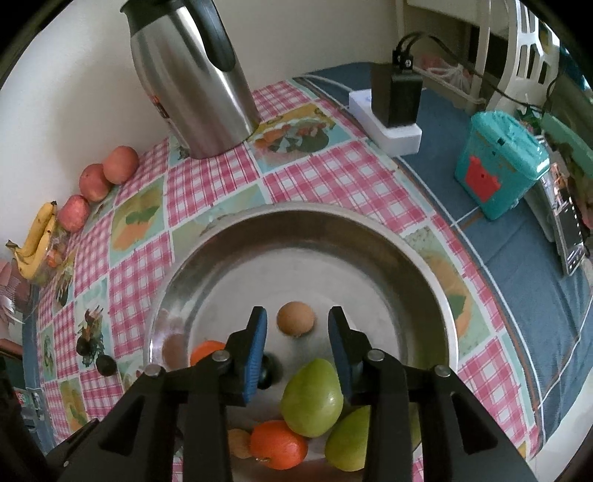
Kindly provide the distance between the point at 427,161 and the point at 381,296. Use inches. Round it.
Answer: around 6 inches
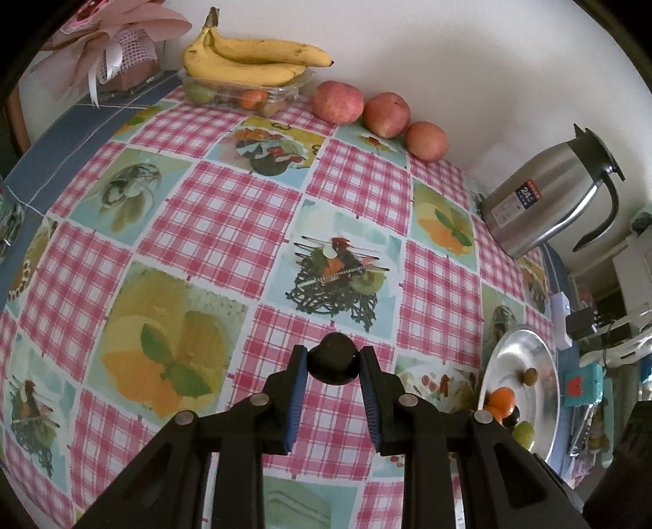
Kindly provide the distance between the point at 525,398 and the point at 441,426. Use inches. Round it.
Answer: around 13 inches
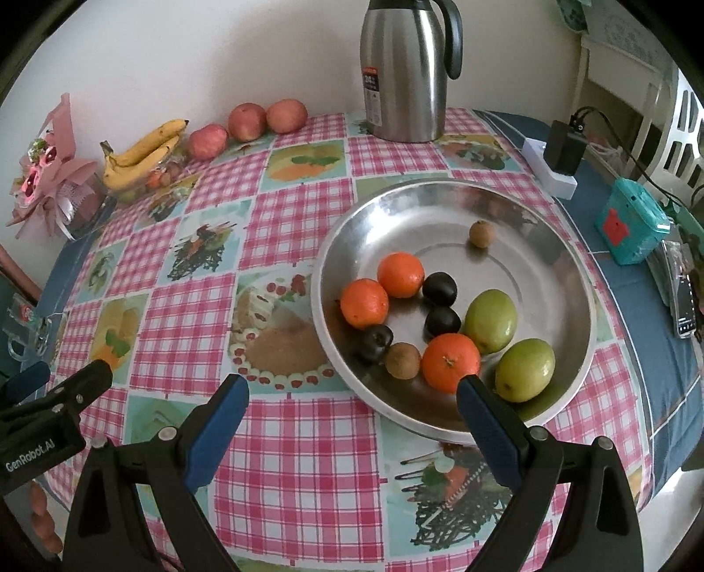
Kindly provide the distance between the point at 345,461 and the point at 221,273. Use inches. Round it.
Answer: around 8 inches
